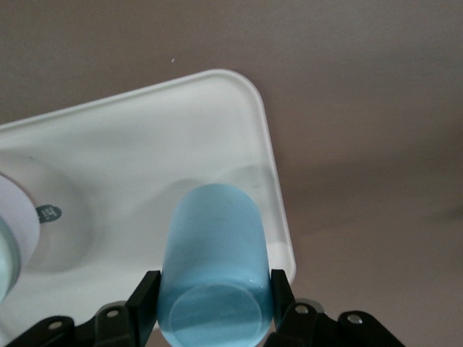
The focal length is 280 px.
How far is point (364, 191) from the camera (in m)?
0.259
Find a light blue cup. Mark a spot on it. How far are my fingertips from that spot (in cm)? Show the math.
Where the fingertips would meet: at (216, 282), depth ≈ 16.4 cm
Light blue cup: at (214, 303), depth ≈ 12.9 cm
Ahead = object depth - fingertip depth = 12.9 - 16.4 = -3.5 cm
Right of the fingertips ≈ 0.1 cm
Down from the fingertips ≈ -0.4 cm
Total distance = sqrt(ahead^2 + right^2 + down^2) = sqrt((-3.5)^2 + 0.1^2 + (-0.4)^2) = 3.5 cm
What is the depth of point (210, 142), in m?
0.230
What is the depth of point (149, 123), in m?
0.221
